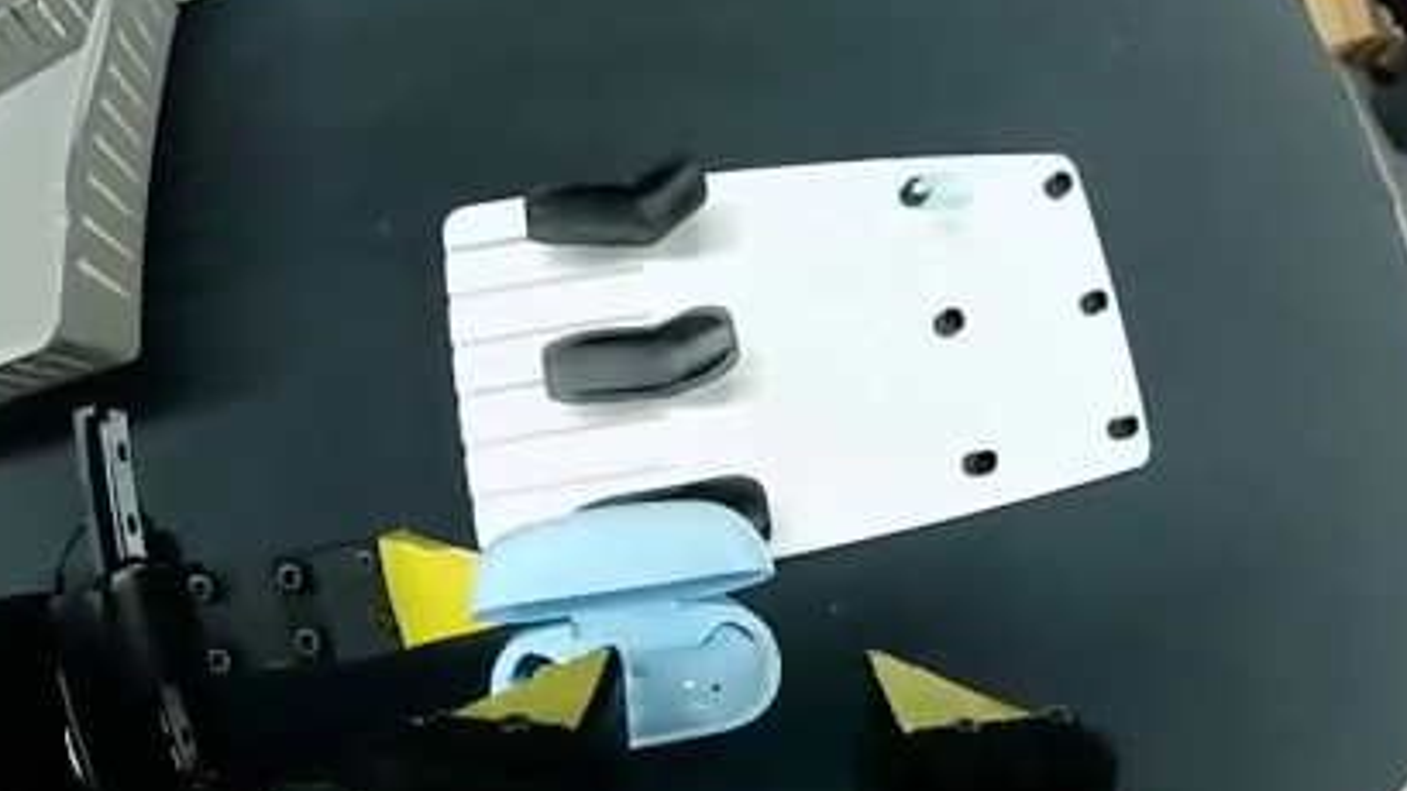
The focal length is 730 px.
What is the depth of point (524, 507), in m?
0.262
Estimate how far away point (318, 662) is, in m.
0.109
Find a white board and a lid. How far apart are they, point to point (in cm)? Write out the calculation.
White board: at (858, 414), depth ≈ 28.8 cm
Lid: at (638, 551), depth ≈ 10.6 cm
Gap in the image plane ≈ 6.4 cm
Depth gap = 28.8 - 10.6 = 18.2 cm
Distance = √(gap in the image plane² + depth gap²) = √(6.4² + 18.2²) = 19.3 cm
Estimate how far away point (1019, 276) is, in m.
0.312
